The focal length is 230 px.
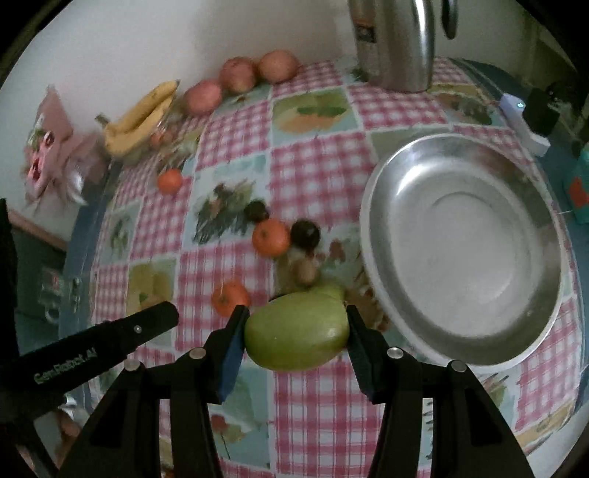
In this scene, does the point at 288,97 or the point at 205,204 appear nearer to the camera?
the point at 205,204

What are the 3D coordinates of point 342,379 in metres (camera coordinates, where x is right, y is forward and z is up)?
(0.041, 0.165, -0.106)

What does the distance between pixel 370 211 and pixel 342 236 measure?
0.04 meters

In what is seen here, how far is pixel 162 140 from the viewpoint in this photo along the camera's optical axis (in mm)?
352

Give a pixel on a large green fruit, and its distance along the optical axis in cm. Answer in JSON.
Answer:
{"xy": [296, 333], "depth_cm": 9.0}

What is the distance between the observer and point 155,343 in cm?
22.7

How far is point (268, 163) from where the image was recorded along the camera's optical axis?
0.26 meters

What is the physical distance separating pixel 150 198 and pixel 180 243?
137mm

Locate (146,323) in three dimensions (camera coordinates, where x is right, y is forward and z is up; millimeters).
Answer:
(-85, 105, -40)

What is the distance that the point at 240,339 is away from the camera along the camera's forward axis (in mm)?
98

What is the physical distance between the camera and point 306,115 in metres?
0.27

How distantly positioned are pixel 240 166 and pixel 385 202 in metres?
0.19

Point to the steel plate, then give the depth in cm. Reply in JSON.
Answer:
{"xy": [464, 235], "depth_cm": 17.0}

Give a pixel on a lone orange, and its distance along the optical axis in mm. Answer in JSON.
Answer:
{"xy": [170, 181], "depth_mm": 274}

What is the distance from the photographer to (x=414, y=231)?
0.18 meters

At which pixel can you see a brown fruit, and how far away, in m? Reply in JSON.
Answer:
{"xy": [304, 270], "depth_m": 0.183}

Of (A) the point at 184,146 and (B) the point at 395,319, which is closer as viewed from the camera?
(B) the point at 395,319

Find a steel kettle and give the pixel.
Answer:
[396, 40]

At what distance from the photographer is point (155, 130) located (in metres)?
0.32

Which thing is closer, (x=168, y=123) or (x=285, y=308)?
(x=285, y=308)

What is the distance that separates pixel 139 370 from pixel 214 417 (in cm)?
17.6

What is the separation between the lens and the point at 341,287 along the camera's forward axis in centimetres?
19.2
